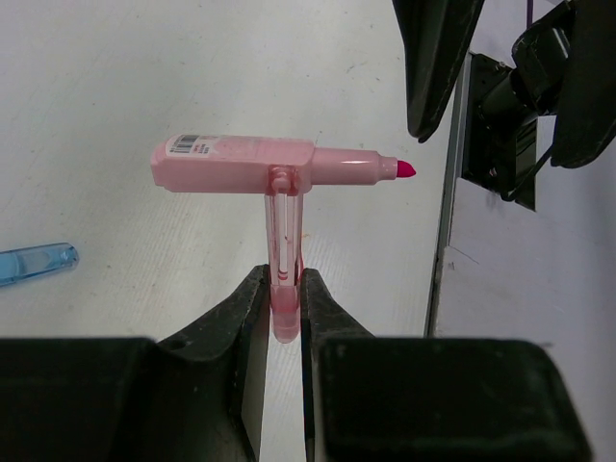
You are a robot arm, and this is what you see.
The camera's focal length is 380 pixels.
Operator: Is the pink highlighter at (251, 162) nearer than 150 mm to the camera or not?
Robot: yep
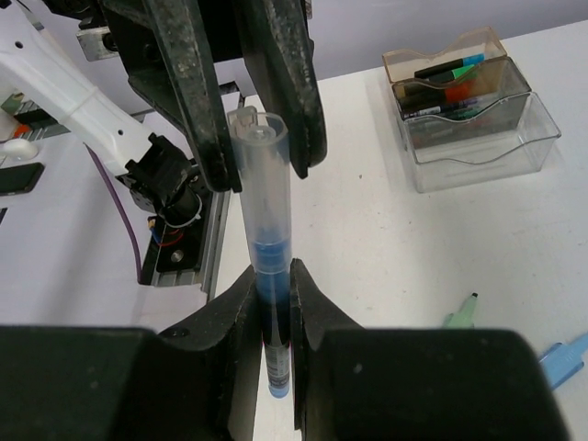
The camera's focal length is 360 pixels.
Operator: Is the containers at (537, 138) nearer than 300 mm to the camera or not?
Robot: nope
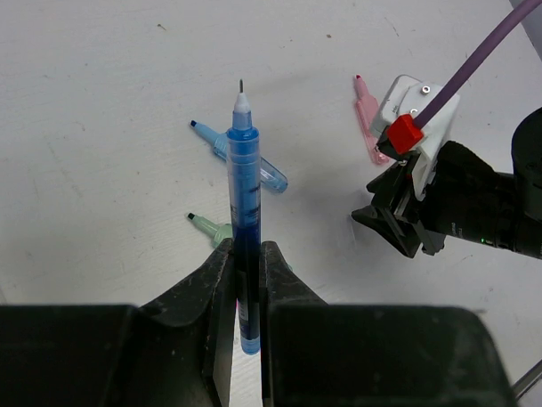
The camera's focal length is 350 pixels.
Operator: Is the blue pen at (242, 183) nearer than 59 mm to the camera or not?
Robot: nope
